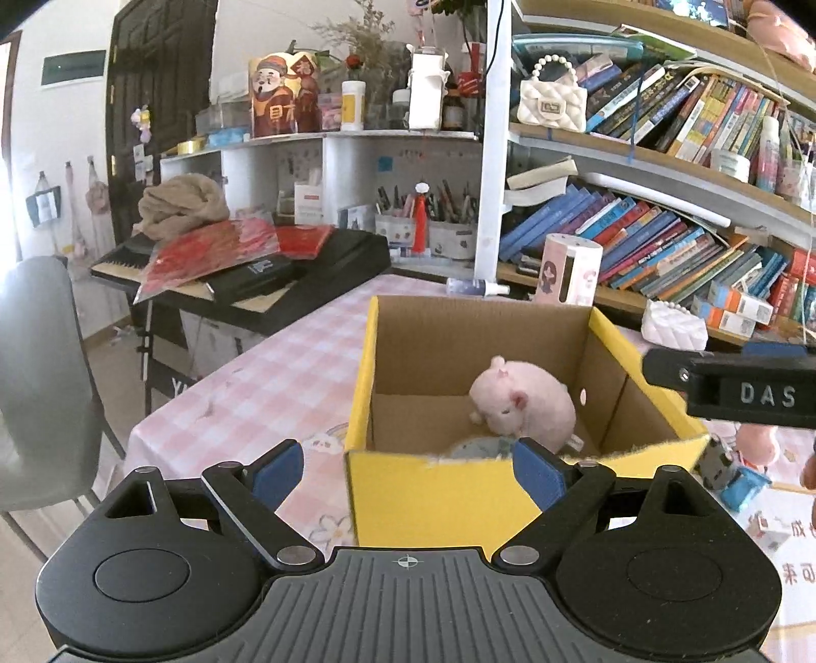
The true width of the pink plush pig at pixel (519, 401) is 0.063 metres.
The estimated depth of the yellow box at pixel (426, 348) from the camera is 0.388 metres.
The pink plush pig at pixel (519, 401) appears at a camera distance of 0.284 metres.
